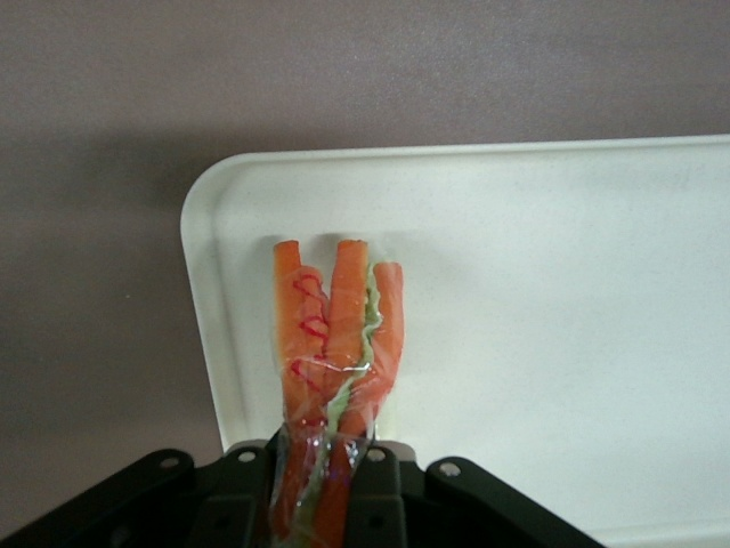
From the camera, pixel (53, 451) is more distant than the sandwich near (337, 343) by 0.095 m.
The z-distance from the camera to pixel (496, 364) is 0.239 m.
Seen from the camera, pixel (204, 204) lies at a depth of 0.194 m.
The distance separating the sandwich near (337, 343) and pixel (204, 204) is roughly 0.096 m.
distance from pixel (496, 364) to pixel (400, 394) is roughly 0.054 m
